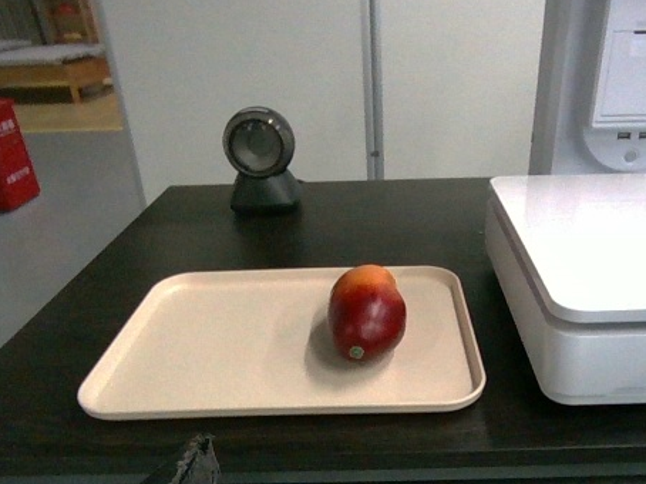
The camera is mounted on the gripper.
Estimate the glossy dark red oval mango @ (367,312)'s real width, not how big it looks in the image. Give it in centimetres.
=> approximately 6.5 cm
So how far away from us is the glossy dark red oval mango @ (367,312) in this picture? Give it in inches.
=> approximately 17.4 in
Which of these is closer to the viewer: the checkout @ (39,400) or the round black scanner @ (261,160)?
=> the checkout
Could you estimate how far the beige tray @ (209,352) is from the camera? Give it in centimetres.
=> approximately 48.2 cm
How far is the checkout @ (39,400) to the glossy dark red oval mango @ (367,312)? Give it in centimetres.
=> approximately 26.2 cm
